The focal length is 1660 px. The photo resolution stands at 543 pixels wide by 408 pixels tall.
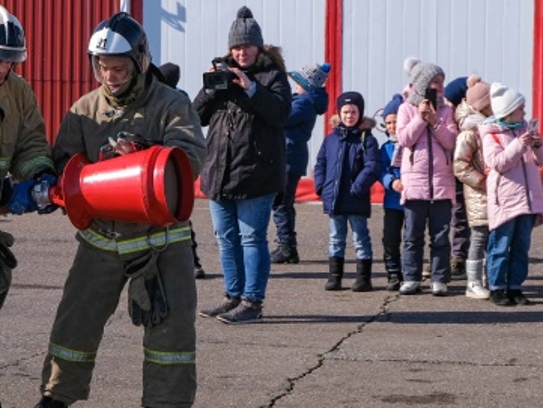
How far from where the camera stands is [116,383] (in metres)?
8.25

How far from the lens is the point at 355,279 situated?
475 inches

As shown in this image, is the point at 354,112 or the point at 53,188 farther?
the point at 354,112

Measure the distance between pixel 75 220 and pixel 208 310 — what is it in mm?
3477

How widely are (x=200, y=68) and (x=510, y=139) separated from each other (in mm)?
8238

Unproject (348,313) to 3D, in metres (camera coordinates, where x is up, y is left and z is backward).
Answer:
(-0.70, -0.49, -10.68)

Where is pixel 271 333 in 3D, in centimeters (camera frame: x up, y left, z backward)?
(-77, 0, -987)

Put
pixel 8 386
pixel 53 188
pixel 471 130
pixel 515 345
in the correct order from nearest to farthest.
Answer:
pixel 53 188, pixel 8 386, pixel 515 345, pixel 471 130

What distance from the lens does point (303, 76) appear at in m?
12.4

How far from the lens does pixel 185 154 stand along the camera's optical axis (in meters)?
6.94

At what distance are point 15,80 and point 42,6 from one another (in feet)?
39.7

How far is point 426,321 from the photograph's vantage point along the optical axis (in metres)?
10.4

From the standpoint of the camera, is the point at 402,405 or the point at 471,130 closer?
the point at 402,405

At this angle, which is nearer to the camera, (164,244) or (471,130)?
(164,244)

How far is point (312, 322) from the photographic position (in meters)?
10.3

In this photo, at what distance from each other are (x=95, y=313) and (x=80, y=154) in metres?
0.70

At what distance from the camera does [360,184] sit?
11.4 m

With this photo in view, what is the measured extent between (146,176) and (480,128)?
4.93m

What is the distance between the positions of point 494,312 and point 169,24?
882cm

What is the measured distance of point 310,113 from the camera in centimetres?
1249

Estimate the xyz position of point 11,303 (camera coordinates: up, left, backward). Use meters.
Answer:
(-0.66, 1.72, -10.89)

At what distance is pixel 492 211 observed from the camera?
36.0 feet

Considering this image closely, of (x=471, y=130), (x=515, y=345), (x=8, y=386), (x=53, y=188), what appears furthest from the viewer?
(x=471, y=130)
